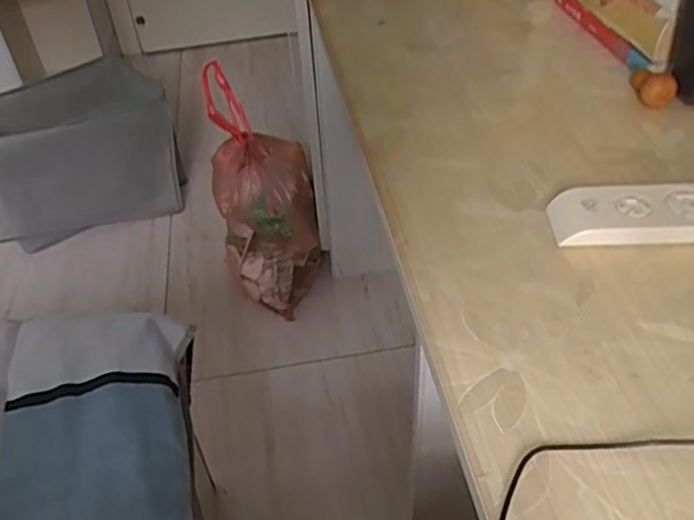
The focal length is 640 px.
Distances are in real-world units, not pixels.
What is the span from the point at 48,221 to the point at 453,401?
1226 millimetres

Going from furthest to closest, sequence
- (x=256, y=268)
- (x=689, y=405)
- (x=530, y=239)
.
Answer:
(x=256, y=268), (x=530, y=239), (x=689, y=405)

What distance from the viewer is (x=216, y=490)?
1024 millimetres

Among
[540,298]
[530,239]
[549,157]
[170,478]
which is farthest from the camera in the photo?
[170,478]

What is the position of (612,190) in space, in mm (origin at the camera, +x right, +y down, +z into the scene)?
(187, -49, 453)

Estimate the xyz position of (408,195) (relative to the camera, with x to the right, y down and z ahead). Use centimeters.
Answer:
(4.8, -5.1, 50.1)

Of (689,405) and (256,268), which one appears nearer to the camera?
(689,405)

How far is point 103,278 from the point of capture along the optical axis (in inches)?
57.78

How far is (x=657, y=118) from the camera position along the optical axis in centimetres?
56.8

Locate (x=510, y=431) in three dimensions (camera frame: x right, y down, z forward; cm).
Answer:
(8.8, 9.2, 34.4)

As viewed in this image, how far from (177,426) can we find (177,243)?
0.910 m

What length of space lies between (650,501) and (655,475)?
15 mm

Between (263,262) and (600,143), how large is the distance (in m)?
0.812

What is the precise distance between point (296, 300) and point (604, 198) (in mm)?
907

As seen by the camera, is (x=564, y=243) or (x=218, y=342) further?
(x=218, y=342)

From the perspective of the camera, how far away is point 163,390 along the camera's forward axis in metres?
0.649

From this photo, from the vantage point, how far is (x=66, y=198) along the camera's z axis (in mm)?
1350

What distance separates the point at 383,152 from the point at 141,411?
1.098ft

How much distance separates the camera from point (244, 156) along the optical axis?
118.5cm

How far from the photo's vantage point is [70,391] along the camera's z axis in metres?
0.623

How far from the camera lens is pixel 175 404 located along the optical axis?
0.652 meters

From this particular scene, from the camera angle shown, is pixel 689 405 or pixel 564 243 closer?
pixel 689 405

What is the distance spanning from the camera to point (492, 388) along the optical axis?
1.199 ft
